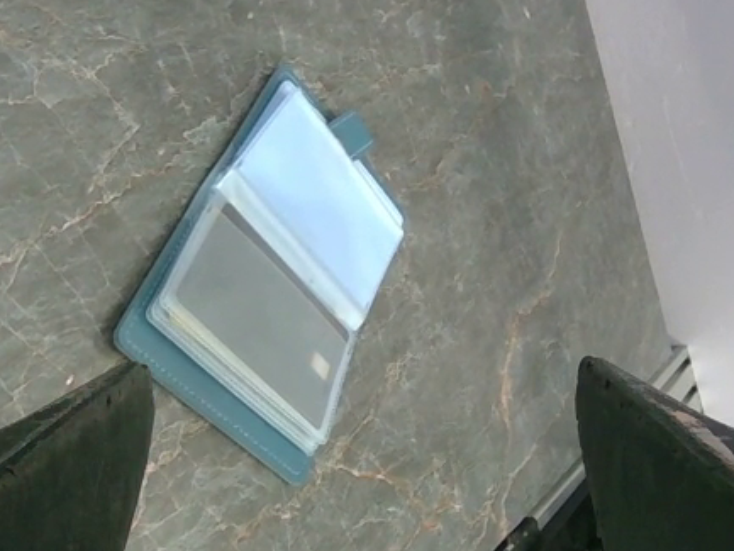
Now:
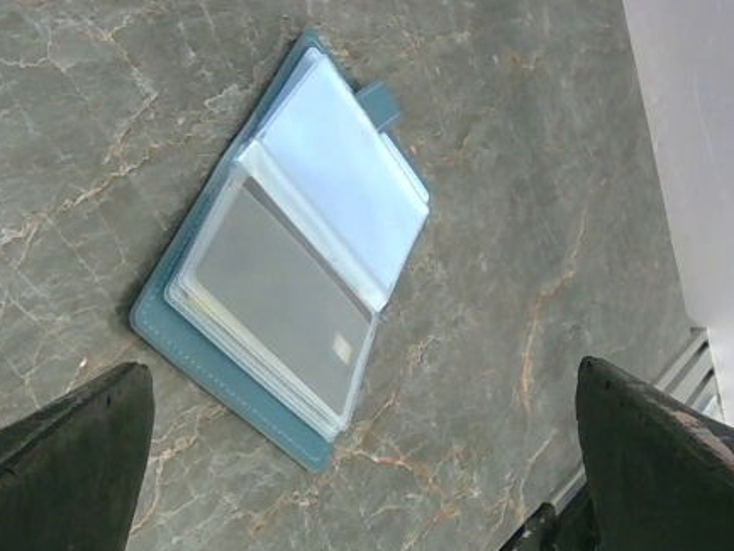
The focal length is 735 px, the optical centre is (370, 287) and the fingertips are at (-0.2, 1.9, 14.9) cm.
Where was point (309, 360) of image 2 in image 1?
[288, 377]
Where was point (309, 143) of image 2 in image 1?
[285, 171]
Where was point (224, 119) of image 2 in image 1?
[202, 149]
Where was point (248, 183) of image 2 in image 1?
[226, 210]
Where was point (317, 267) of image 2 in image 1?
[295, 288]
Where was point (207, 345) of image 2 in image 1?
[189, 362]
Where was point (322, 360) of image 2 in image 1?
[301, 377]
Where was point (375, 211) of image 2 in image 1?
[351, 234]
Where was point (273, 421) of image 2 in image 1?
[254, 435]
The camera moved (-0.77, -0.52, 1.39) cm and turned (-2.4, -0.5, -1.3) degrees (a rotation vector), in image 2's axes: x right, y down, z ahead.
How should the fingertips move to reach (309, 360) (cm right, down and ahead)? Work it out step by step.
Same point in image 1: (288, 377)
Lens distortion: small
Corrected for the turn = (288, 377) rotated by (2.4, 0.5, 1.3) degrees = (293, 344)
Parallax in x = 293 − 309 = -16 px
Pixels from centre = 293 − 370 = -77 px
Depth = (focal length × move right − pixels from centre × move ahead) ÷ parallax = (735 × (-0.77) − (-77) × 1.39) ÷ (-16) = (-565.95 − (-107.03)) ÷ (-16) = -458.92 ÷ (-16) = 28.7 cm
Right of the camera = (x − centre x) × depth ÷ focal length = (309 − 370) × 28.7 ÷ 735 = -2.4 cm
Down from the camera = (y − centre y) × depth ÷ focal length = (360 − 287) × 28.7 ÷ 735 = 2.9 cm
From the fingertips = (right, down, depth) − fingertips = (-2.4, 2.9, 28.7) − (-0.2, 1.9, 14.9) = (-2.2, 1.0, 13.8) cm
Would the fingertips close on that exact spot? no
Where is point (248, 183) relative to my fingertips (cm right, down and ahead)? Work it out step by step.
Same point in image 1: (226, 210)
Lens distortion: small
Corrected for the turn = (226, 210) rotated by (2.4, 0.5, 1.3) degrees = (234, 176)
Parallax in x = 234 − 248 = -14 px
Pixels from centre = 234 − 370 = -136 px
Depth = (focal length × move right − pixels from centre × move ahead) ÷ parallax = (735 × (-0.77) − (-136) × 1.39) ÷ (-14) = (-565.95 − (-189.04)) ÷ (-14) = -376.91 ÷ (-14) = 26.9 cm
Right of the camera = (x − centre x) × depth ÷ focal length = (248 − 370) × 26.9 ÷ 735 = -4.5 cm
Down from the camera = (y − centre y) × depth ÷ focal length = (183 − 287) × 26.9 ÷ 735 = -3.8 cm
From the fingertips = (right, down, depth) − fingertips = (-4.5, -3.8, 26.9) − (-0.2, 1.9, 14.9) = (-4.3, -5.7, 12.0) cm
Would the fingertips close on that exact spot? no
